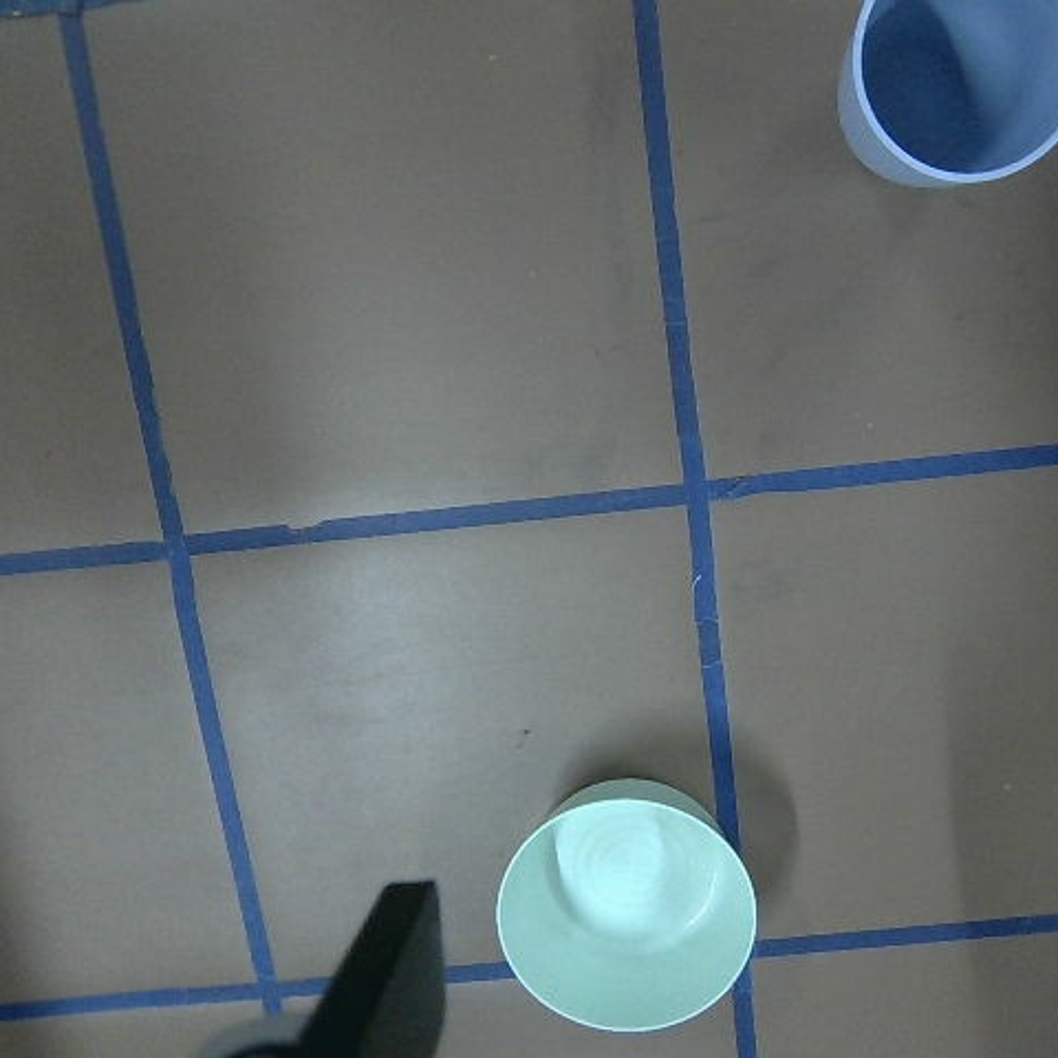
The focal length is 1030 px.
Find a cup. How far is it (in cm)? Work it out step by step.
Location: (629, 915)
Edge pixels: (543, 826), (716, 999)
Size in the image = √((716 - 543)² + (999 - 826)²) = 245 px
True size ≈ 11.3 cm
Depth = focal length × true size / size in the image = 1030 × 11.3 / 245 = 47.5 cm
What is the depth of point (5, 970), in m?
0.523
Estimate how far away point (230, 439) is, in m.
0.462
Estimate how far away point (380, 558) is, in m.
0.473
